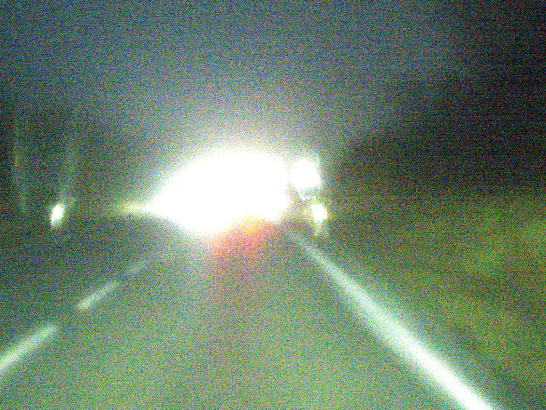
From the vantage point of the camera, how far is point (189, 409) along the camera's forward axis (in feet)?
26.4

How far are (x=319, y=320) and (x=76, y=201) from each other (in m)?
29.5

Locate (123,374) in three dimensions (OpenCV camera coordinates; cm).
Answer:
(-121, 136, 943)

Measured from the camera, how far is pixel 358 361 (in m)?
10.3

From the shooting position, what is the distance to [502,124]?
3260 centimetres

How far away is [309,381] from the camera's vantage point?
9407 millimetres

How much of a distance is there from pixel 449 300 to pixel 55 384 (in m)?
8.49

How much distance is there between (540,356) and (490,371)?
1157mm

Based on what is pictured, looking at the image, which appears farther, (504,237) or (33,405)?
(504,237)

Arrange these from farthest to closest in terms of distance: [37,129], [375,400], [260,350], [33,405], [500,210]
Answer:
[37,129] > [500,210] > [260,350] > [375,400] > [33,405]

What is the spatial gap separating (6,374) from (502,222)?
71.8ft

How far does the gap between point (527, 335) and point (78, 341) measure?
4.90 meters

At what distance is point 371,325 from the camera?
13502 millimetres

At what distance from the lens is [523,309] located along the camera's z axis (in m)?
16.1

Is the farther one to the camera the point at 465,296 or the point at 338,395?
the point at 465,296

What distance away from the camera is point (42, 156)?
51.6 meters

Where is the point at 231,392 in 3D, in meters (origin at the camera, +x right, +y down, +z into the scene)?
(-0.31, 1.39, 8.78)

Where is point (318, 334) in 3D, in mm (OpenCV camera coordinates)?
(467, 1308, 11894)

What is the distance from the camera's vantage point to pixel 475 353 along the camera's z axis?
11288 millimetres

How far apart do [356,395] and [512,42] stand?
24.2m

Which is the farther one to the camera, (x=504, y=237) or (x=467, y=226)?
(x=467, y=226)

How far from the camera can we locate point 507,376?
10045 mm

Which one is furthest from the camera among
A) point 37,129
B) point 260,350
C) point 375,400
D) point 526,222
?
point 37,129
